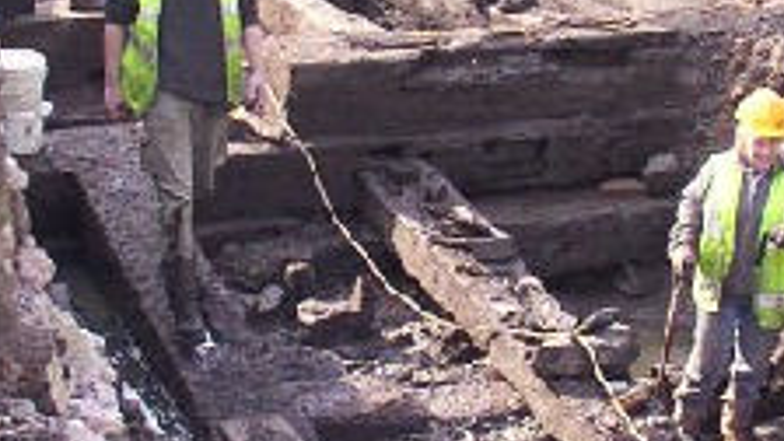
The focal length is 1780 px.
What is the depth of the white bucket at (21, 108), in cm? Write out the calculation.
Endpoints: (21, 48), (28, 156)
Physical size ≈ 31.3 cm
Size in the image = √((28 − 21)² + (156 − 48)²) = 108 px
Depth = focal length × physical size ÷ size in the image = 1780 × 31.3 ÷ 108 = 515.9 cm
